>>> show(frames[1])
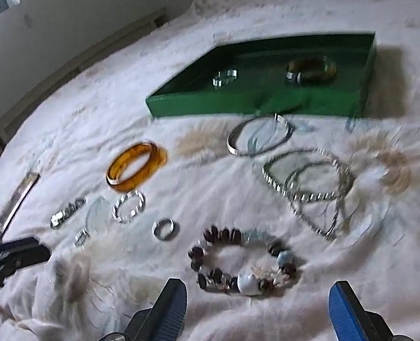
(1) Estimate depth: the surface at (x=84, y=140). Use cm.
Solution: about 50.1 centimetres
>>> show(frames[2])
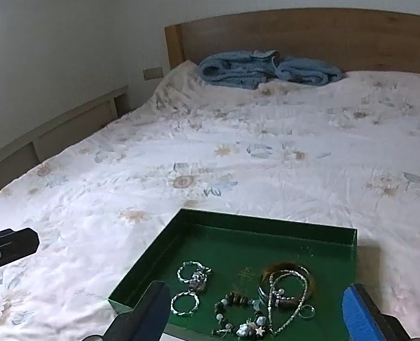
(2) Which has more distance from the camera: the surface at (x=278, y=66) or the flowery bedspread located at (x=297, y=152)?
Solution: the surface at (x=278, y=66)
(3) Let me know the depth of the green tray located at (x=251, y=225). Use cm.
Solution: about 45.3 centimetres
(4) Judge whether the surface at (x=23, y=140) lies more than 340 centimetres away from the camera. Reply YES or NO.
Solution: NO
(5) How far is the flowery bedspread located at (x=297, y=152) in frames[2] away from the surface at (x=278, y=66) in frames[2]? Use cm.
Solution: about 85.5 centimetres
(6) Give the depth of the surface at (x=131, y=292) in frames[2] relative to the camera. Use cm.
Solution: about 37.7 centimetres
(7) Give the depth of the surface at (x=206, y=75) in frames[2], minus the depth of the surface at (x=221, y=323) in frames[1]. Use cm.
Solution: 135.1 centimetres
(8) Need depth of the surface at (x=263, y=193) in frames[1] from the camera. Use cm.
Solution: about 22.7 centimetres
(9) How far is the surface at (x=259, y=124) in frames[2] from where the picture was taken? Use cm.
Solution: about 97.7 centimetres
